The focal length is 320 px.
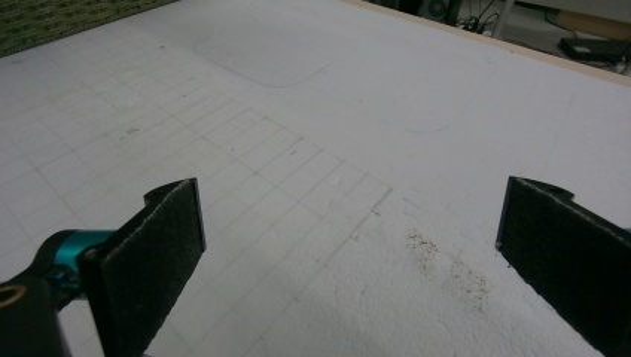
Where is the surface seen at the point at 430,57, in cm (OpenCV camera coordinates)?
(12.2, -12.7, 34.0)

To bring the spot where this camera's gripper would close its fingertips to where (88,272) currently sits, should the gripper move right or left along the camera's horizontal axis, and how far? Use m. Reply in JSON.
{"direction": "left", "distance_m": 0.046}

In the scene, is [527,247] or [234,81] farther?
[234,81]

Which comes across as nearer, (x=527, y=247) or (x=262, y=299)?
(x=527, y=247)

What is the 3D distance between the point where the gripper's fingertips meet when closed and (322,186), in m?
0.100

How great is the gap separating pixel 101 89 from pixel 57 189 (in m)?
0.121

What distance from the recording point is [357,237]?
18.6cm

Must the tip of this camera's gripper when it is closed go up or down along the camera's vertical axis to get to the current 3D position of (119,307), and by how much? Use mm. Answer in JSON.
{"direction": "down", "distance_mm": 17}

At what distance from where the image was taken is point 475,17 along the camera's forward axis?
1.917m

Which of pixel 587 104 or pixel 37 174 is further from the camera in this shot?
pixel 587 104

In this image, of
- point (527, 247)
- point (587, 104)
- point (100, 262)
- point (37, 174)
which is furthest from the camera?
point (587, 104)

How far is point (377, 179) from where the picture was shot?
217 mm

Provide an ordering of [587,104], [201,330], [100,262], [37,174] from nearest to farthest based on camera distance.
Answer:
[100,262]
[201,330]
[37,174]
[587,104]

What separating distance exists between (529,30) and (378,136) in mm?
2290

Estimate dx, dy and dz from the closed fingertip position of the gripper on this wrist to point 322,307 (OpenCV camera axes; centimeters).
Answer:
(-0.5, 5.7, 4.6)

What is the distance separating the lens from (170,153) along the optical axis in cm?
23.2

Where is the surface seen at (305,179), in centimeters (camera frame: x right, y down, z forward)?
(-0.6, 0.1, 21.6)

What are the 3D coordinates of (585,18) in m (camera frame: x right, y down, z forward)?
(1.572, -0.928, 1.870)

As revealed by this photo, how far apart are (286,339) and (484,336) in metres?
0.092

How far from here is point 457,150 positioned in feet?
0.782

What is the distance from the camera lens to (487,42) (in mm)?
371

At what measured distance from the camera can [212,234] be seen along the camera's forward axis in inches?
7.33

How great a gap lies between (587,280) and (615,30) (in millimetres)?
2485

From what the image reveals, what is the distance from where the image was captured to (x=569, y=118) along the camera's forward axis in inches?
10.63

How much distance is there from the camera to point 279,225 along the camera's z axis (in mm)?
191

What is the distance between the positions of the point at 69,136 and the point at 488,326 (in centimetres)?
30.3

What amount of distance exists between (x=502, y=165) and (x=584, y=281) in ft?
0.599
